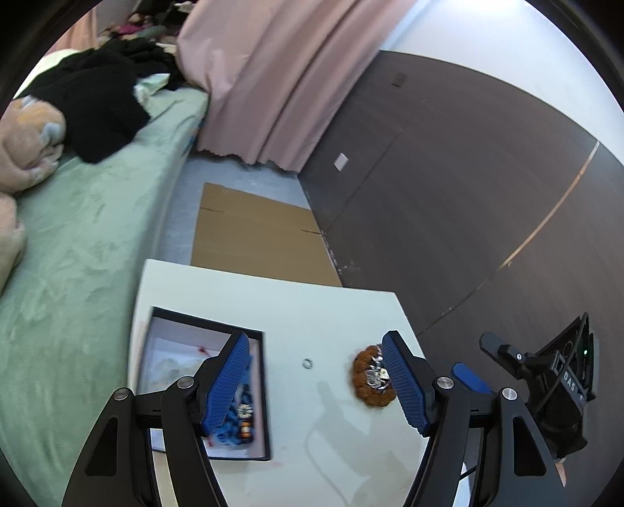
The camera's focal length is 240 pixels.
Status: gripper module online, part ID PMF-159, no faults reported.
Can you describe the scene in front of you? I'm looking down at a white table in a bedroom, with a dark-edged open box, a small ring-shaped item and a fuzzy brown item with metallic pieces on it. A bed with a green cover and some dark clothing is on the left, and a dark panelled wall is on the right. A pink curtain hangs at the back, with a flat piece of cardboard on the floor in front of it.
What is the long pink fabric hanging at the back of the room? It is a curtain.
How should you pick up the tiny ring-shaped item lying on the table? Close the fingertips gently around its edges, keeping them low and close to the tabletop.
Depth estimate for the surface at 311,263, please. Use mm. A rough figure will do. Its depth is about 1134 millimeters.
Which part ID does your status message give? PMF-159
what is distance of the white table near 296,308 to the camera
Use mm. A rough figure will do. The depth is 325 millimeters.
